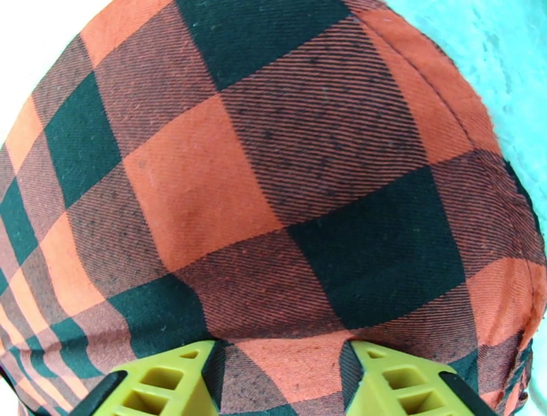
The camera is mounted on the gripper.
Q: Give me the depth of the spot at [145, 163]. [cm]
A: Approximately 8.5 cm.
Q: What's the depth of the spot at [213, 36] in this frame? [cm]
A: Approximately 7.1 cm.
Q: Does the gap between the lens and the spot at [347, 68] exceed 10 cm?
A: No.
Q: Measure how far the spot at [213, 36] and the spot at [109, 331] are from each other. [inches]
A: Approximately 5.1 in.
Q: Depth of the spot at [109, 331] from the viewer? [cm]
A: Approximately 10.7 cm.
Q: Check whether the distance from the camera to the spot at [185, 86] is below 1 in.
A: No.
